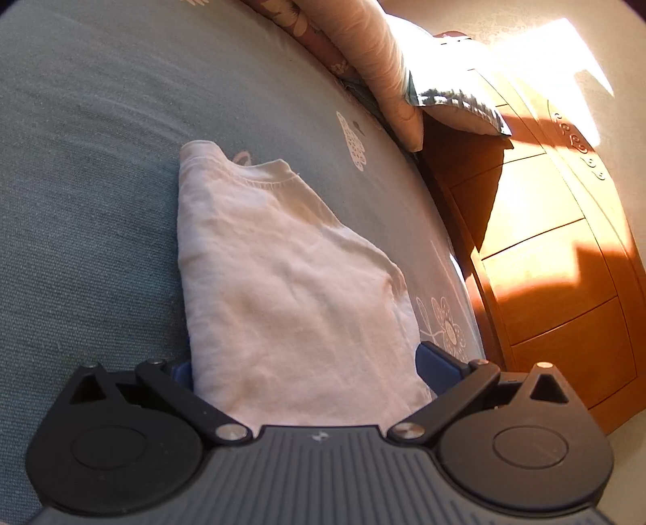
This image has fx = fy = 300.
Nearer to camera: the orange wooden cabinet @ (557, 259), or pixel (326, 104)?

pixel (326, 104)

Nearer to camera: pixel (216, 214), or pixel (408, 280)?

pixel (216, 214)

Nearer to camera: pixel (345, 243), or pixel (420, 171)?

pixel (345, 243)

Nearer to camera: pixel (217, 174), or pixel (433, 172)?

pixel (217, 174)

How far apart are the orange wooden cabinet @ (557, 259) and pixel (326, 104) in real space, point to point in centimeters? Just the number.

73.1

